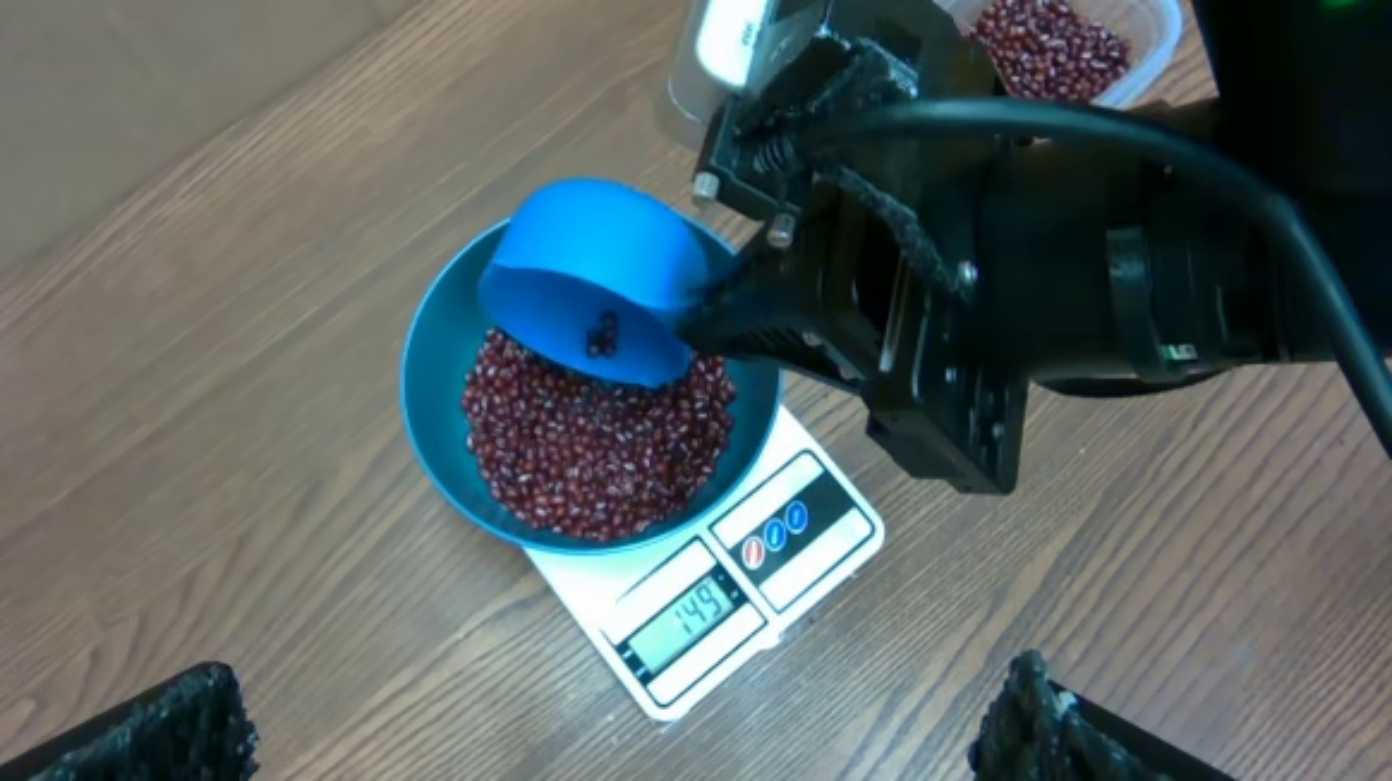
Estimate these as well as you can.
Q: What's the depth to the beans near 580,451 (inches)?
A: Roughly 14.9 in
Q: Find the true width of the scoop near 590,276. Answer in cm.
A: Roughly 6.9 cm
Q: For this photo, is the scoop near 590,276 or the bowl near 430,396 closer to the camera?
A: The scoop
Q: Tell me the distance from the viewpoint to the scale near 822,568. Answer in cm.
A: Roughly 39.1 cm
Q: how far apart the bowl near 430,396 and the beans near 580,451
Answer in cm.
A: Roughly 7.6 cm
